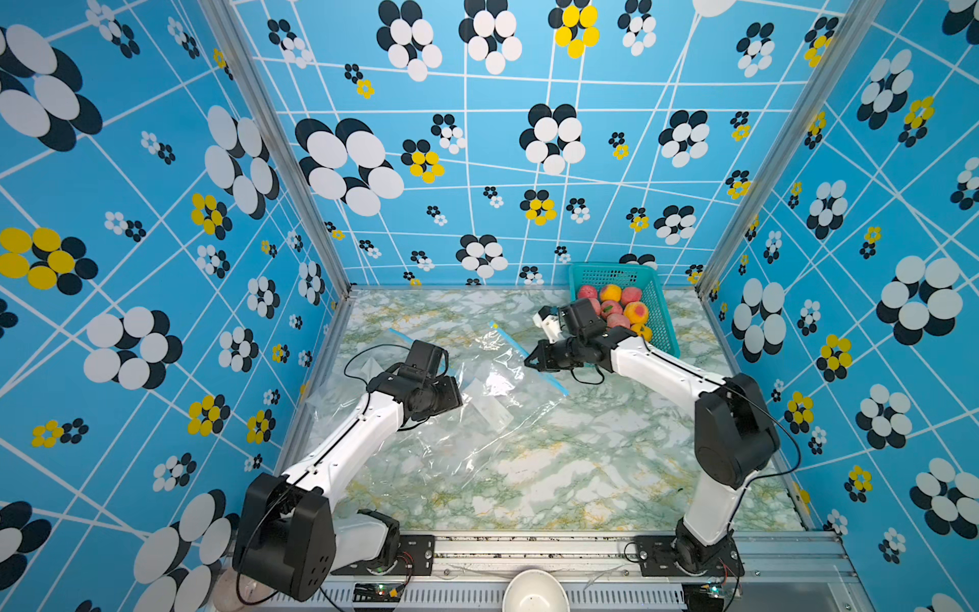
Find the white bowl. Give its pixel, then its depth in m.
(532, 590), 0.691 m
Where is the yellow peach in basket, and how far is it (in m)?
(612, 292), 1.143 m
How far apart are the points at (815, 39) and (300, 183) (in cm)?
117.6
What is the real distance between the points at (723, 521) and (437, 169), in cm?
95.6
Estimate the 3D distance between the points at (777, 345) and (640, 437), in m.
0.421
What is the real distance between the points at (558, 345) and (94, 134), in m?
0.790
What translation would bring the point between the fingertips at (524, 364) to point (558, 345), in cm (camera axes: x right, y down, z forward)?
6.6, -5.1, -9.6
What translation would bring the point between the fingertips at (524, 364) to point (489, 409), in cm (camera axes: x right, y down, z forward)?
-8.4, 10.9, 1.1
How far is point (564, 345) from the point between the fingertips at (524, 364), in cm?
14.2
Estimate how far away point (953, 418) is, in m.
0.577
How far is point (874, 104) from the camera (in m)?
0.697
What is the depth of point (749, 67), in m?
0.786
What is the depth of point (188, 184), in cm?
66.3
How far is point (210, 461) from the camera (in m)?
0.704
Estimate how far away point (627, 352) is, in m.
0.629
